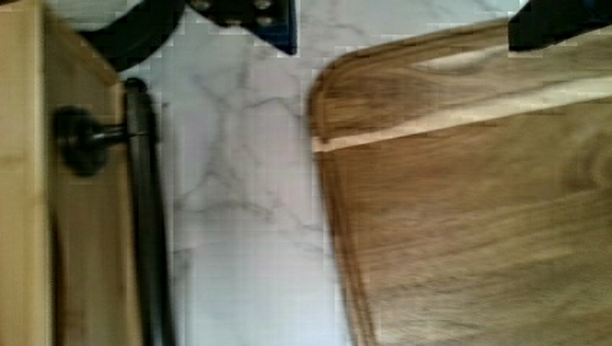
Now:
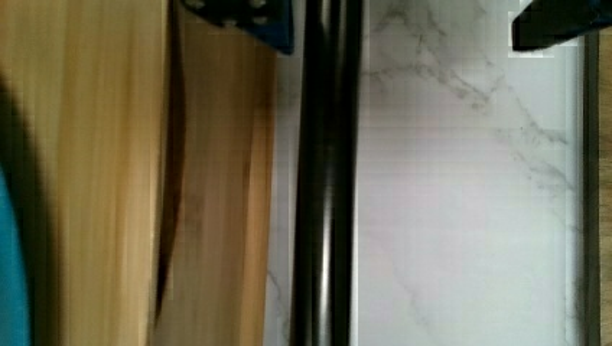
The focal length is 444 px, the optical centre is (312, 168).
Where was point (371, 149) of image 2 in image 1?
[209, 259]
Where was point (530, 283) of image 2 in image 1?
[318, 321]
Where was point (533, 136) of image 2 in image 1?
[301, 229]
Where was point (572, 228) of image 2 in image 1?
[334, 280]
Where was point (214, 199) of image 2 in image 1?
[94, 311]
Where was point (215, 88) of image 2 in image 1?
[87, 246]
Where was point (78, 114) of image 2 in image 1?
[6, 276]
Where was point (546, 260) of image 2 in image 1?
[324, 304]
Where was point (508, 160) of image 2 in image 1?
[291, 247]
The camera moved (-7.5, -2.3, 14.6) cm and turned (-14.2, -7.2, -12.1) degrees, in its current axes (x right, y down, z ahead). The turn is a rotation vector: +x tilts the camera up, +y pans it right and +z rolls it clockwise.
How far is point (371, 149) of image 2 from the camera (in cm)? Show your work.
In image 1: (209, 259)
Lens distortion: small
Corrected for the turn = (209, 259) rotated by (14.2, 7.2, 12.1) degrees = (263, 131)
Disparity in x = 263 − 371 = -108 px
Pixels from centre = 263 − 312 = -49 px
Depth = (focal length × move right − pixels from centre × move ahead) / disparity = (444 × (-7.5) − (-49) × 14.6) / (-108) = (-3330 − (-715.4)) / (-108) = -2614.6 / (-108) = 24.2 cm
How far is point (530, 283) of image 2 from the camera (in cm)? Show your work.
In image 1: (318, 321)
Lens distortion: small
Corrected for the turn = (318, 321) rotated by (14.2, 7.2, 12.1) degrees = (353, 210)
Disparity in x = 353 − 530 = -177 px
Pixels from centre = 353 − 312 = 41 px
Depth = (focal length × move right − pixels from centre × move ahead) / disparity = (444 × (-7.5) − 41 × 14.6) / (-177) = (-3330 − 598.6) / (-177) = -3928.6 / (-177) = 22.2 cm
